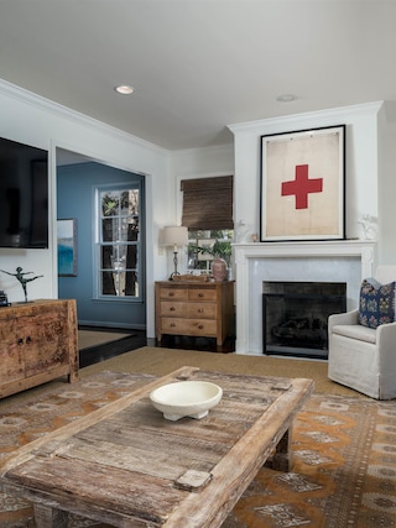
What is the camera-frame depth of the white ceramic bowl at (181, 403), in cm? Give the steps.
Opposite edges: (149, 397), (223, 393)
True size across the view ≈ 27.9 cm
Apparent size = √((223 − 149)² + (397 − 393)²) = 74 px
Focal length ≈ 400 px
Depth = focal length × true size ÷ apparent size = 400 × 27.9 ÷ 74 = 150.8 cm
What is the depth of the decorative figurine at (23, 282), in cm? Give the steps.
Opposite edges: (0, 270), (43, 276)
True size across the view ≈ 35.0 cm
Apparent size = √((43 − 0)² + (276 − 270)²) = 43 px
Depth = focal length × true size ÷ apparent size = 400 × 35.0 ÷ 43 = 325.6 cm
